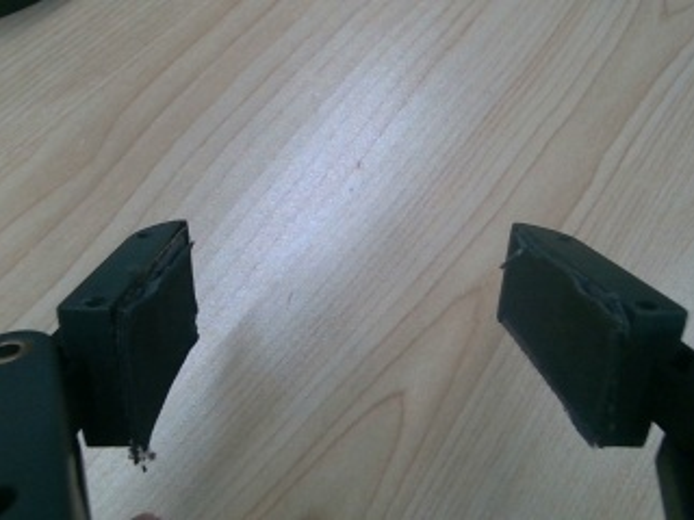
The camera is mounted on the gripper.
Measured from the camera, the table at x=369, y=161 is sixteen centimetres away.
Measured from the camera, the spot at x=482, y=336 is fourteen centimetres away.
Given the spot at x=669, y=224 and the spot at x=27, y=278, the farther one from the lens is the spot at x=669, y=224.
distance from the table at x=369, y=161 to the spot at x=319, y=189 is roughly two centimetres
When the spot at x=319, y=189 and the spot at x=176, y=358 are compared by distance to the camera, the closer is the spot at x=176, y=358.
The estimated depth of the spot at x=577, y=176 from the camera is sixteen centimetres.
The spot at x=27, y=278 and the spot at x=482, y=336 are fourteen centimetres apart.
The spot at x=669, y=224 and the spot at x=176, y=358 are sixteen centimetres apart.
